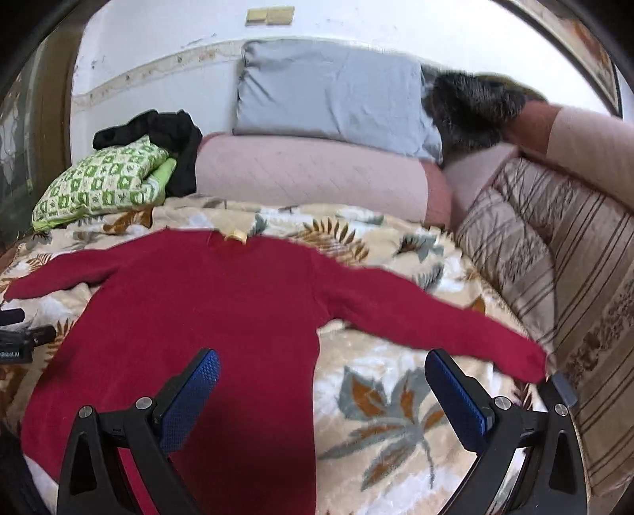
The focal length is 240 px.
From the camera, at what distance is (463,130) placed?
571 millimetres

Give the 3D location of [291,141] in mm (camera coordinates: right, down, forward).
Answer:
(-74, -378, 584)

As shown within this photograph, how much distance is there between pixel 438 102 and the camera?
1.849 ft

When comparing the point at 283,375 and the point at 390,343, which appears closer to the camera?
the point at 283,375

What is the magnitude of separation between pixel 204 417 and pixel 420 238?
0.538 meters

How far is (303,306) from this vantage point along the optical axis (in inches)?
12.51

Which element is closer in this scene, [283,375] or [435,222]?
[283,375]

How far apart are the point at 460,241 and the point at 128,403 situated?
2.348 feet

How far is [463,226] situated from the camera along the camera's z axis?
0.552m

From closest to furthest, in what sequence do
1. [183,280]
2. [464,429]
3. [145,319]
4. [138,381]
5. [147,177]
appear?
1. [464,429]
2. [138,381]
3. [145,319]
4. [183,280]
5. [147,177]

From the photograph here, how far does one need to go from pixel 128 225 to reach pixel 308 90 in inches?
23.46

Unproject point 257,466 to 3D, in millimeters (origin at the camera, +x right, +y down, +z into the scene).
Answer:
(-52, 155, 158)

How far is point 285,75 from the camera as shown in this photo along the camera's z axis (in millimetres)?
527

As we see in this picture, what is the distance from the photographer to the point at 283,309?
1.017ft

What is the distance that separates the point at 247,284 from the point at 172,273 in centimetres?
13.3

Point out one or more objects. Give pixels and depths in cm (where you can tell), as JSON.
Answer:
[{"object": "striped quilt", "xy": [562, 269]}, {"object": "pink bolster", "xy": [309, 174], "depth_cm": 56.1}]

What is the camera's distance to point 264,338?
0.271 m

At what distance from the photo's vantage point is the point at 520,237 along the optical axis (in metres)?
0.401
